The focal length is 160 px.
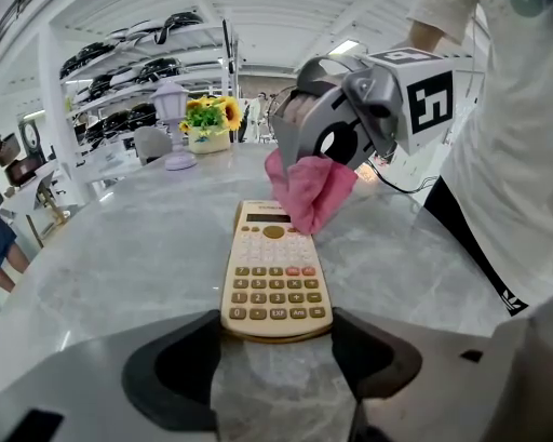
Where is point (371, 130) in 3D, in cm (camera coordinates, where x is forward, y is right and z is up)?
(14.1, 9.5, 9.3)

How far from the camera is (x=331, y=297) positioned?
120 millimetres

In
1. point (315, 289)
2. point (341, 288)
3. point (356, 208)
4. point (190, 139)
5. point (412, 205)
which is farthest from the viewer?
point (190, 139)

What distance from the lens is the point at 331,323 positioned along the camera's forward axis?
89mm

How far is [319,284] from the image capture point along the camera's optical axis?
111 mm

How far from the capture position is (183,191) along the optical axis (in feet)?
0.819

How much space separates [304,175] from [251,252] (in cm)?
7.8

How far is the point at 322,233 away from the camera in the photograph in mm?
186

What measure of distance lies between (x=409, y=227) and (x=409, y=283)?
0.128m

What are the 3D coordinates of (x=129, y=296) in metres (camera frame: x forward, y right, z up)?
(0.100, -0.124, -0.062)

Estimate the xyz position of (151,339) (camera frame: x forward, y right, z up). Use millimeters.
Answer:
(79, -86, -81)

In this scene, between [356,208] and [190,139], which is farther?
[190,139]

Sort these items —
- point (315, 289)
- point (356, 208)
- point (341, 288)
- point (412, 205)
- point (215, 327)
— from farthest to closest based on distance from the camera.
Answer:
point (412, 205) > point (356, 208) > point (341, 288) > point (315, 289) > point (215, 327)

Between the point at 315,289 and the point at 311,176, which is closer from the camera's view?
the point at 315,289

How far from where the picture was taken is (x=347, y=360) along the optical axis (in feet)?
0.210

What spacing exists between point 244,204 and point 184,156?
26.7cm

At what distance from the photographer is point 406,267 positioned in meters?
0.151

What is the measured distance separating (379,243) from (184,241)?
22.6 cm

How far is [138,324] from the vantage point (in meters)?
0.085

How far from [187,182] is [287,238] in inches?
9.38

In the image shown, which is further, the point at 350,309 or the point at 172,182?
the point at 172,182

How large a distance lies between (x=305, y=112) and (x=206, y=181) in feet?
0.711

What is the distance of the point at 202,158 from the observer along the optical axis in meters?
0.412
